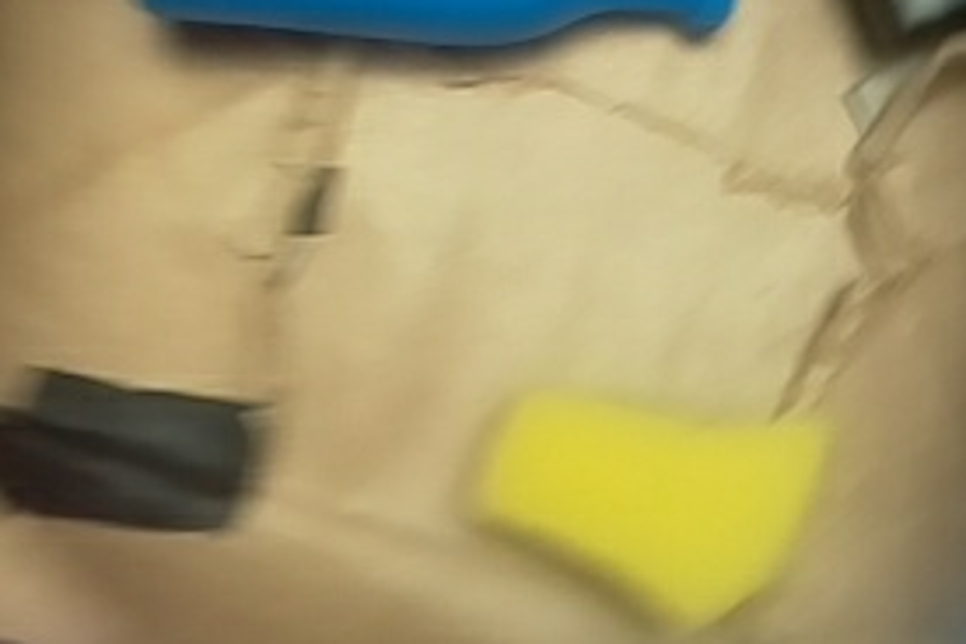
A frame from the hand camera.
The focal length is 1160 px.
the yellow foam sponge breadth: 3.2cm
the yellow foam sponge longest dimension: 5.8cm
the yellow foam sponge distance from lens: 19.8cm
